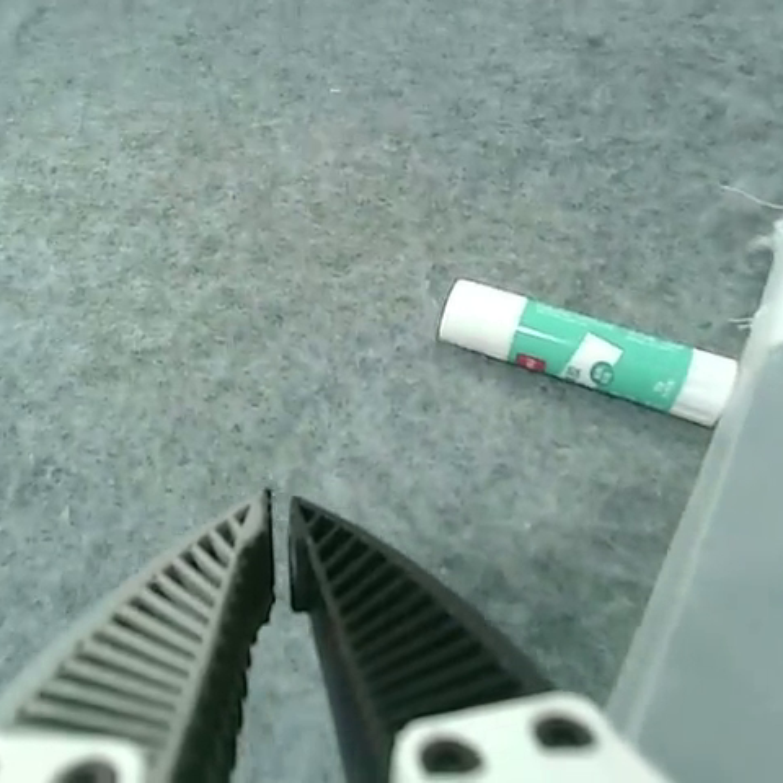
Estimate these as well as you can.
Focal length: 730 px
<question>Can you estimate how wide the glue stick actually is?</question>
<answer>1.9 centimeters</answer>
<question>What is the longest dimension of the glue stick?</question>
<answer>8.1 centimeters</answer>
<question>Please report the distance between the lens and the glue stick.</question>
<answer>20.3 centimeters</answer>
